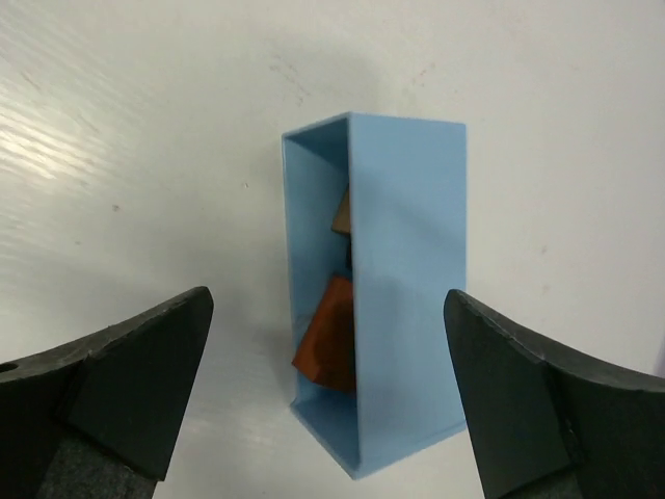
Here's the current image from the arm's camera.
### What's the spatial distance between the point at x=454, y=334 and the point at x=45, y=228? Measure in metres.
0.186 m

### Tell me if the point at x=45, y=228 is beyond 0.34 m from the camera.
nope

### Report the depth value at the point at x=18, y=68. Measure in metres.
0.176 m

### Not the pixel distance, the real one: how far is the point at x=641, y=368 from the point at x=645, y=309? Measure in metres.
0.068 m

### Which of the point at x=645, y=309 or the point at x=454, y=334 is the shorter distance from the camera?
the point at x=454, y=334

### How far from the camera would you say the point at x=524, y=183 is? Measure in metres.
0.330 m

### Need to know the nearer one: the point at x=158, y=203 or the point at x=641, y=368.
the point at x=158, y=203

